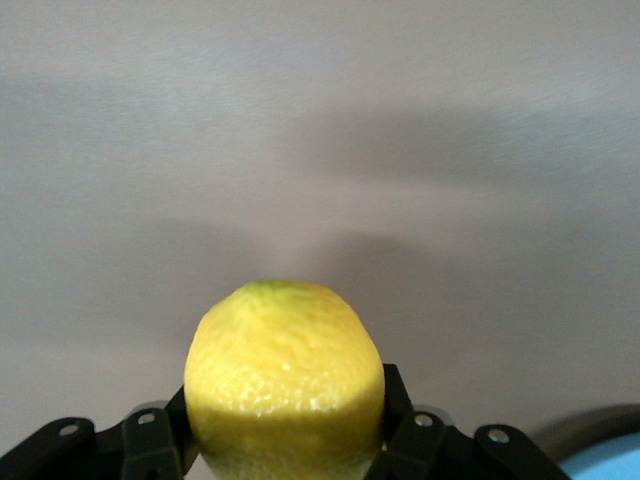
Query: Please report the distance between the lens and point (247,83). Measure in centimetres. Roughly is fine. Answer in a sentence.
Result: The range from the camera to point (247,83) is 18 centimeters.
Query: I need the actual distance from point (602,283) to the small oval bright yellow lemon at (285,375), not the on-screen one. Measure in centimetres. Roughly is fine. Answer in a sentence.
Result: Going straight from point (602,283) to the small oval bright yellow lemon at (285,375) covers 18 centimeters.
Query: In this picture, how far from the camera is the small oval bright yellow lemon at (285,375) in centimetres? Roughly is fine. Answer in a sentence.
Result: From where the picture was taken, the small oval bright yellow lemon at (285,375) is about 10 centimeters away.
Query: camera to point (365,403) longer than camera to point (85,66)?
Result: No
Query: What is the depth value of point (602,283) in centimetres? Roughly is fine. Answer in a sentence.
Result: Point (602,283) sits 20 centimeters from the camera.
